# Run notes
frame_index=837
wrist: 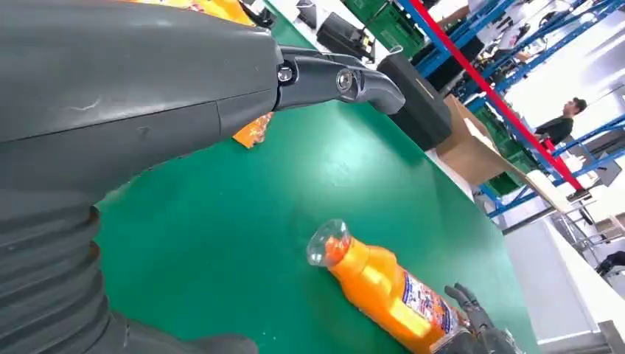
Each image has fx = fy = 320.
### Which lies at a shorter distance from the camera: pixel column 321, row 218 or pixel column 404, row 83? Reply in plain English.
Pixel column 321, row 218 is closest.

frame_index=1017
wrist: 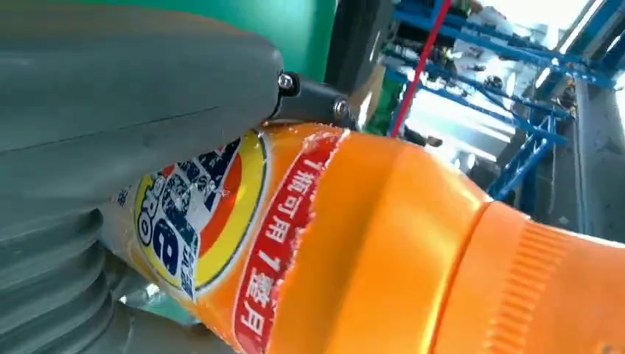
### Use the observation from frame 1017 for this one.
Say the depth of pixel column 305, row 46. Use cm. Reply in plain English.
It's roughly 67 cm from the lens.

